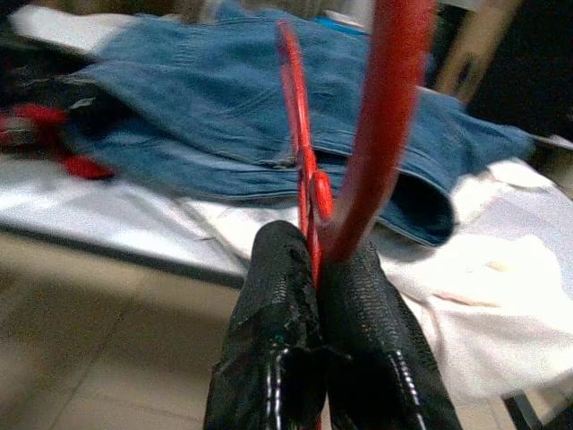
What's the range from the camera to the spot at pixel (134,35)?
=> about 36.4 cm
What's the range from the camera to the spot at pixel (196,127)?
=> about 29.5 cm
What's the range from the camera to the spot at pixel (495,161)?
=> about 44.5 cm
